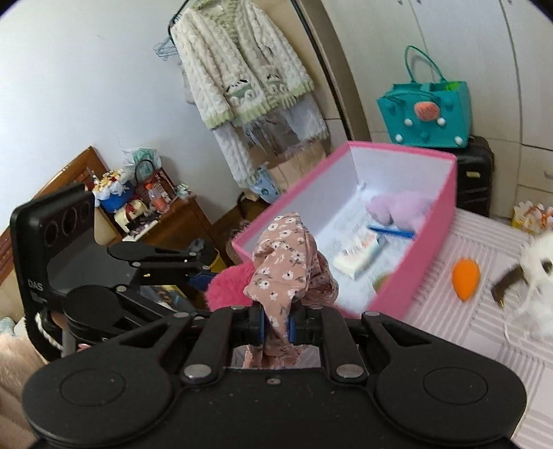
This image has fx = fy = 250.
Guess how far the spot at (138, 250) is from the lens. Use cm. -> 21.7 centimetres
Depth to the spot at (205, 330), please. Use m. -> 0.079 metres
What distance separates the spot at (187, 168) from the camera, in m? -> 1.582 metres
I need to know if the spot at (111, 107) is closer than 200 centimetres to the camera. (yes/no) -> yes
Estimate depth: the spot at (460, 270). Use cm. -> 24.9 centimetres
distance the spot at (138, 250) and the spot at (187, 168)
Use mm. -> 1508 millimetres
